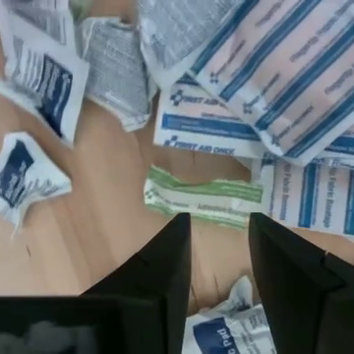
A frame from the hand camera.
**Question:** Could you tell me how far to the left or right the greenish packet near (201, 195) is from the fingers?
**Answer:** 0.9 centimetres to the left

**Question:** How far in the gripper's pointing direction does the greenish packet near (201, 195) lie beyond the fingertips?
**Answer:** about 2.7 centimetres

